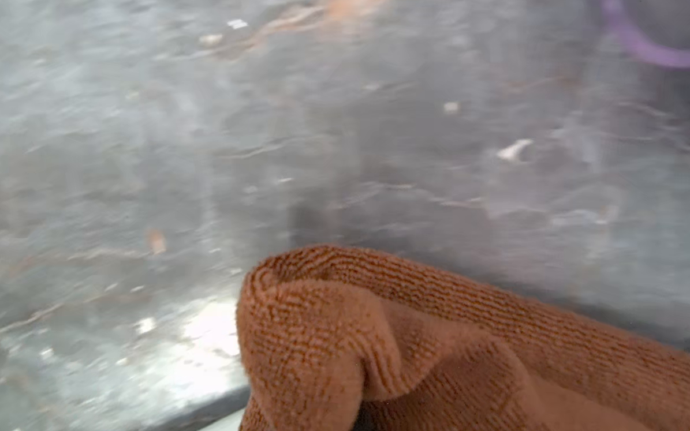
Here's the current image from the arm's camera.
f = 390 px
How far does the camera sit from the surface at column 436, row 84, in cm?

10 cm.

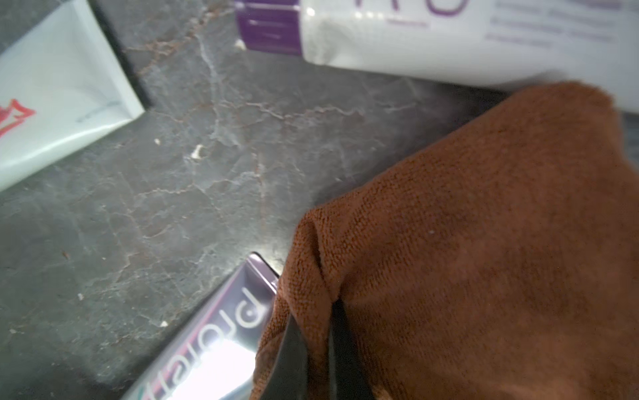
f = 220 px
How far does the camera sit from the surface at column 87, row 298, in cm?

13 cm.

